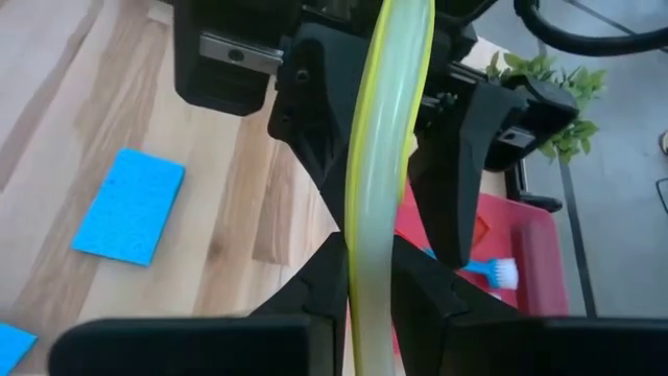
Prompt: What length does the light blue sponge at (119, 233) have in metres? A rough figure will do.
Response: Roughly 0.10 metres.

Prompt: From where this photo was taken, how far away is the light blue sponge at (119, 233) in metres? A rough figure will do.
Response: 0.30 metres or so.

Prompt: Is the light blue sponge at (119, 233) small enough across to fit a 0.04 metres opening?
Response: no

